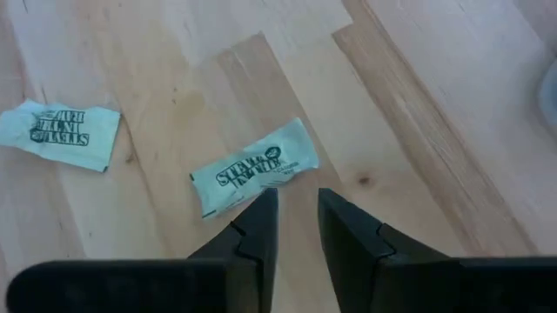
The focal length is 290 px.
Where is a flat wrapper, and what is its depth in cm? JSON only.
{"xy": [252, 174], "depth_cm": 13.7}
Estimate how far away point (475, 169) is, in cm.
12.4
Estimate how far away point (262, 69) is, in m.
0.146
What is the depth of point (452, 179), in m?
0.125
